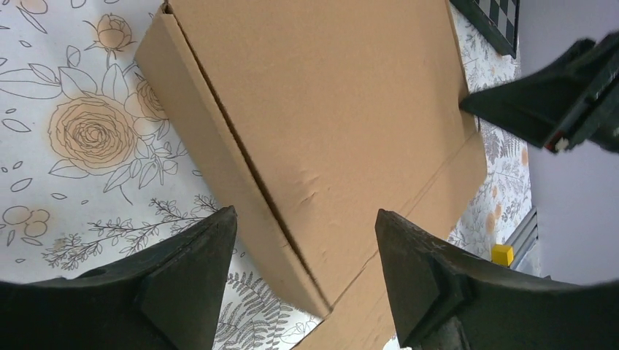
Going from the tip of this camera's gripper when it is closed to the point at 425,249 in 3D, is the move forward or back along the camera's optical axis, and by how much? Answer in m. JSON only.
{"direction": "back", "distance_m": 0.056}

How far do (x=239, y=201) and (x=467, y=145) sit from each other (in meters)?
0.245

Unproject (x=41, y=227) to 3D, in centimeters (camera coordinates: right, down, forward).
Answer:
(-13.2, 2.4, 15.2)

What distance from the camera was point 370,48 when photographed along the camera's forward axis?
0.214 m

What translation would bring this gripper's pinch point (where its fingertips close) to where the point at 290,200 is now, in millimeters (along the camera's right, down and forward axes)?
(-9, -7, 20)

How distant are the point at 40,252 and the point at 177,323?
0.117 m

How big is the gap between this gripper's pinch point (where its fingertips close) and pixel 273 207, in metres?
0.023

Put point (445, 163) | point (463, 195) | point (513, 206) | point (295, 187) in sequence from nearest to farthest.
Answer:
point (295, 187) → point (445, 163) → point (463, 195) → point (513, 206)

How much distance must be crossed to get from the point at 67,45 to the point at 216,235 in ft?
0.429

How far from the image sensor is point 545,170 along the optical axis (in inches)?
25.88

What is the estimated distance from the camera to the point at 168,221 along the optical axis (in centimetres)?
19.1

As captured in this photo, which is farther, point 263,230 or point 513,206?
point 513,206

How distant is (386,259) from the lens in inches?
5.15

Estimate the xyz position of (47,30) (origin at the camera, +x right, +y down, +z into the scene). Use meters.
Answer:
(-0.129, -0.073, 0.152)

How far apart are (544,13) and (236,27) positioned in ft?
2.230

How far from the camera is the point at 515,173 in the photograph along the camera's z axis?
608mm

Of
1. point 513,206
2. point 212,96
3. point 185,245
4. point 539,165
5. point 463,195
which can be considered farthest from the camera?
point 539,165

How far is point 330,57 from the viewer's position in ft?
0.620

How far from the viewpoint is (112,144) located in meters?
0.171

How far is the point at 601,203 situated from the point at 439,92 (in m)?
0.582

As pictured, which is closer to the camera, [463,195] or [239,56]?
[239,56]

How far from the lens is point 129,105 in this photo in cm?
17.6

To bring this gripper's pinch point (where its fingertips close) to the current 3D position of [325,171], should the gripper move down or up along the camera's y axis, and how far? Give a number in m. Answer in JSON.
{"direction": "up", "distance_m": 0.023}

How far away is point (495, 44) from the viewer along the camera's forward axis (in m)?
0.507

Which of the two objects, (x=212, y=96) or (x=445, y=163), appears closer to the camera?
(x=212, y=96)

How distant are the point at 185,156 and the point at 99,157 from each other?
0.046 m

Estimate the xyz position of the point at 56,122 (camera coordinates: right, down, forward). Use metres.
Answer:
(-0.127, -0.028, 0.155)
